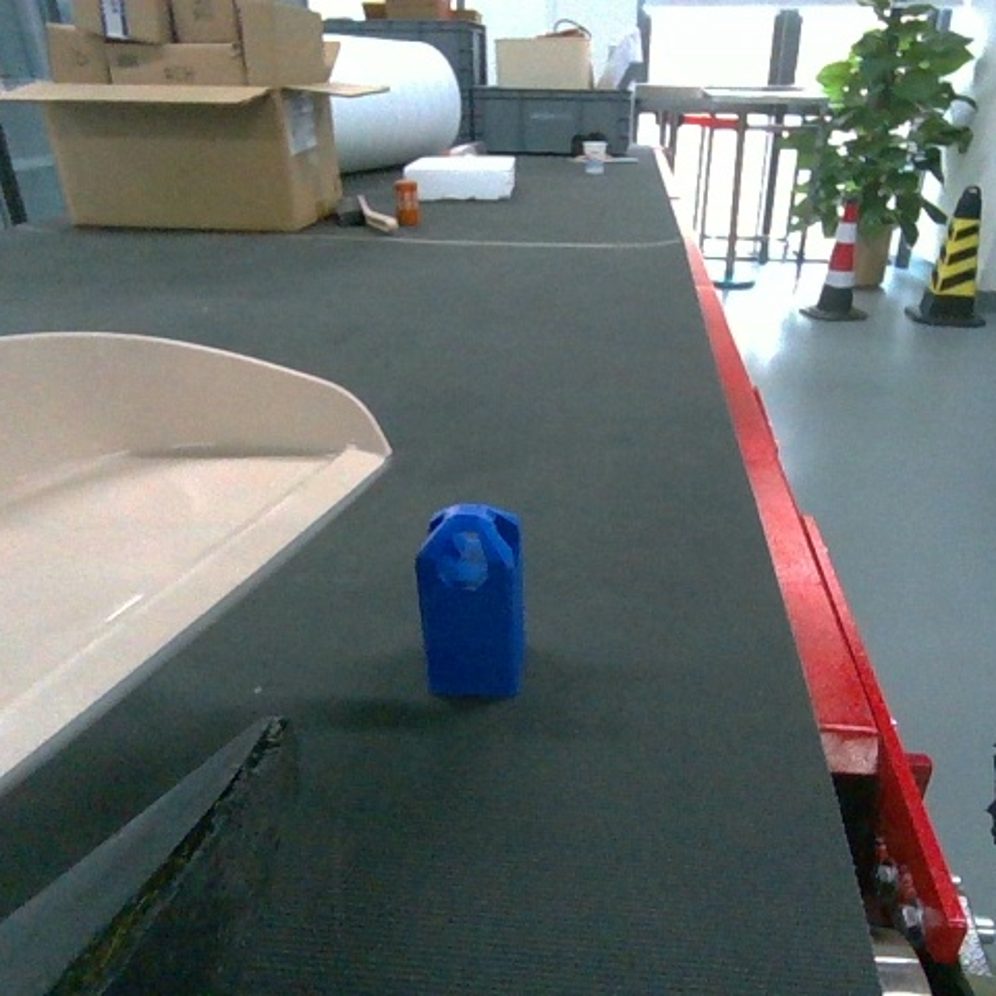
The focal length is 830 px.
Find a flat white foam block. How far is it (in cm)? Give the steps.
Position in the image: (461, 179)
Opposite edges: (411, 179), (513, 176)
Size in pixels = sqrt((513 - 411)^2 + (179 - 176)^2) = 102 px
True size ≈ 24.1 cm
Depth = focal length * true size / size in pixels = 830 * 24.1 / 102 = 196.1 cm
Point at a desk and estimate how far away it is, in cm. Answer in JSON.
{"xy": [565, 393], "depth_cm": 83.7}
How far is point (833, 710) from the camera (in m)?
0.428
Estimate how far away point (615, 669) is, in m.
0.449
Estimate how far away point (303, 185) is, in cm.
159.5
